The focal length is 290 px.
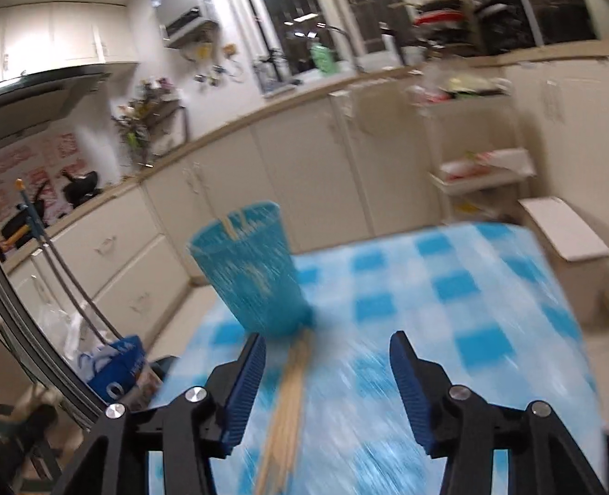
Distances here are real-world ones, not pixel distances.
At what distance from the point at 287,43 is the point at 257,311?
181.4 centimetres

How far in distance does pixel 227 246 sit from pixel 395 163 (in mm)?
987

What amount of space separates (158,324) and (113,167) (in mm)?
1320

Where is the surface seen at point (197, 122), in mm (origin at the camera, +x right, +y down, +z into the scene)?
(-745, -861, 1733)

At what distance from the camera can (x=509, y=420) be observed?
55 mm

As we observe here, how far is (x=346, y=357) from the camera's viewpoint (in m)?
0.31

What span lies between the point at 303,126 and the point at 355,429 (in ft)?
3.76

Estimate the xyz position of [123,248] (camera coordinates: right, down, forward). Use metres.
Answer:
(-0.924, -0.010, 1.243)

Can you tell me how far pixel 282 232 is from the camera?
0.36 m

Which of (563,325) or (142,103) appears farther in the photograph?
(142,103)

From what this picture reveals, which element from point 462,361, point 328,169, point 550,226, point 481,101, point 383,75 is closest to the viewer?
point 462,361

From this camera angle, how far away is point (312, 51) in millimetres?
1460

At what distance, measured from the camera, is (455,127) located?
98.2 centimetres

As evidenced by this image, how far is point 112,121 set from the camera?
1645 mm

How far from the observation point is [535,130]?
0.73 metres

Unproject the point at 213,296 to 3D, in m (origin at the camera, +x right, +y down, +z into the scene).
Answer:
(-0.510, 0.266, 1.520)

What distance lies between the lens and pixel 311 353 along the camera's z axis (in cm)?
33.6

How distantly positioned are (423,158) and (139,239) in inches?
56.88

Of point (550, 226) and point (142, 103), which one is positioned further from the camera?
point (142, 103)

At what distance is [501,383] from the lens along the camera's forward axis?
0.19 m

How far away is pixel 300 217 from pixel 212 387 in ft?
4.23

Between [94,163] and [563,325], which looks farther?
[94,163]

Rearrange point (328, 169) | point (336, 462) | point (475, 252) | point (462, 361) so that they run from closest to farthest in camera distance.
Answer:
point (336, 462) → point (462, 361) → point (475, 252) → point (328, 169)
